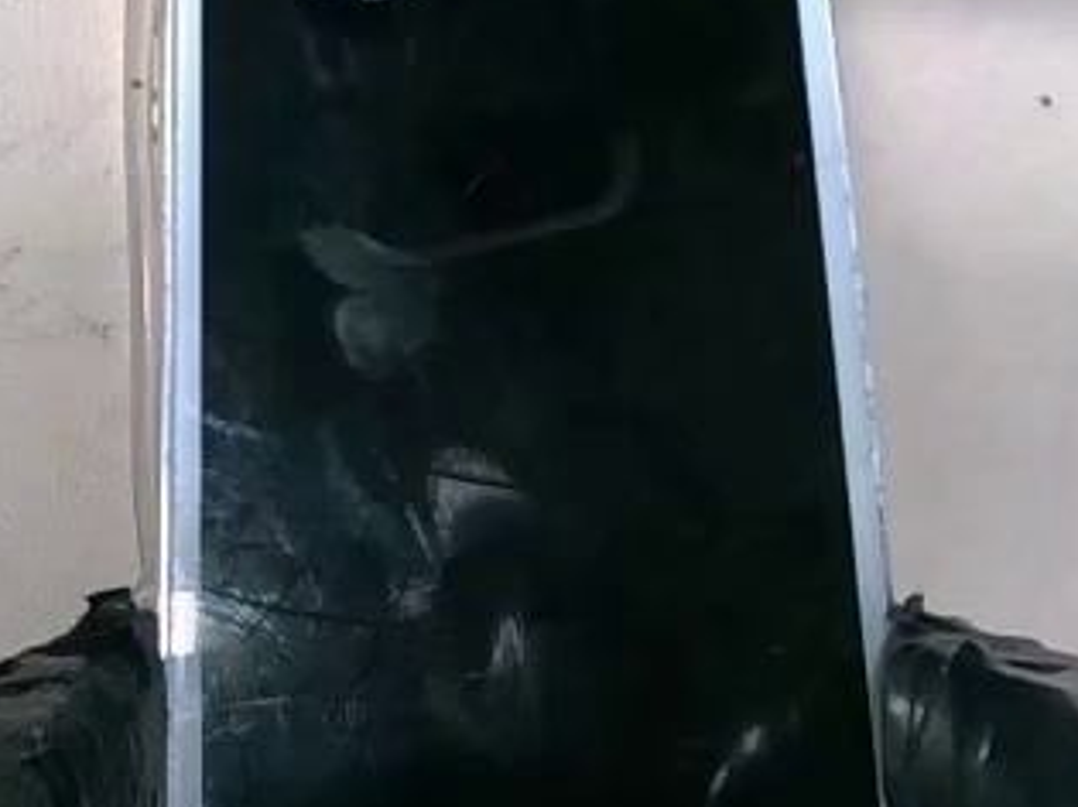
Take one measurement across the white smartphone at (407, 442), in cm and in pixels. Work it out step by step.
Real size ≈ 5.5 cm
Endpoints: (149, 452), (867, 425)
Apparent size = √((867 − 149)² + (452 − 425)²) = 719 px
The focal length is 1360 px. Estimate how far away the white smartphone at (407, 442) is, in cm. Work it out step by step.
Depth = focal length × real size / apparent size = 1360 × 5.5 / 719 = 10.4 cm
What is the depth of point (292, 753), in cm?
9.5
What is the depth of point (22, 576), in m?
0.109
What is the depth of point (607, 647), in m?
0.098
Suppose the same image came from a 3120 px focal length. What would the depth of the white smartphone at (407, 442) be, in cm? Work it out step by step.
Depth = focal length × real size / apparent size = 3120 × 5.5 / 719 = 23.9 cm
